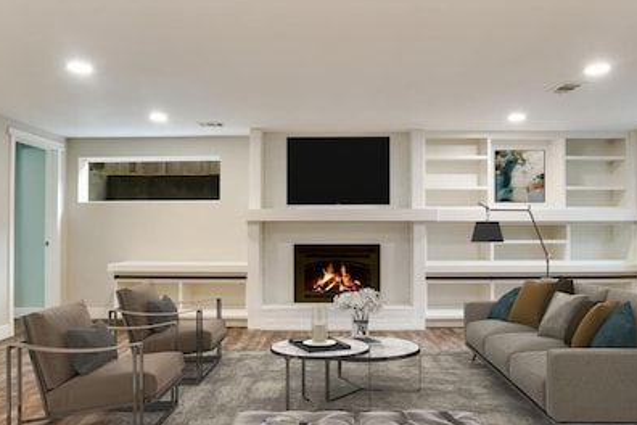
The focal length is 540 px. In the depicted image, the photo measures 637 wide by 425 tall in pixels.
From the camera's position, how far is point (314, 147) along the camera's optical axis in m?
7.09

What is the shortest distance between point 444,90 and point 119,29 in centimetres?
286

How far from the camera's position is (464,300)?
7211 millimetres

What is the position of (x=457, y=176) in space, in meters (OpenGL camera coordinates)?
(1.91, 0.49, -7.32)

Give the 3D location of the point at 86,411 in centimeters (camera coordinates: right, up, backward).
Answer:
(-132, -114, -309)

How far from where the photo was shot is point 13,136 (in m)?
6.53

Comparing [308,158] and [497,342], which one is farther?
[308,158]

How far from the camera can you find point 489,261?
6.87m

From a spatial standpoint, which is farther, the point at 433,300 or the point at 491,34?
the point at 433,300

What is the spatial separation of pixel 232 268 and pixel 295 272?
821 mm

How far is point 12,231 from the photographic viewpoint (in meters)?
6.38

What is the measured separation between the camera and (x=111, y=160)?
7.84m

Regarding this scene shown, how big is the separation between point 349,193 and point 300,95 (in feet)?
6.67

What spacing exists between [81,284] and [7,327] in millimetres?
1475

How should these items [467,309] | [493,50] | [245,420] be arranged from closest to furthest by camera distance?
[245,420] < [493,50] < [467,309]

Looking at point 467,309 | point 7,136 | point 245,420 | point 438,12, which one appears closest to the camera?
point 245,420

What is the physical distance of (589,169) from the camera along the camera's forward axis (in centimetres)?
736

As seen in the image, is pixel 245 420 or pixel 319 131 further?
pixel 319 131

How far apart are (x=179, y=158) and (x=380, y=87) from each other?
3833 millimetres

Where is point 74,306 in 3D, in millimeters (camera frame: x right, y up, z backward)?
(-1580, -615, -3551)

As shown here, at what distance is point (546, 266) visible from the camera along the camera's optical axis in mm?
6591

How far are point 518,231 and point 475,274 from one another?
101cm

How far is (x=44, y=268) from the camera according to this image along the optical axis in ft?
25.0
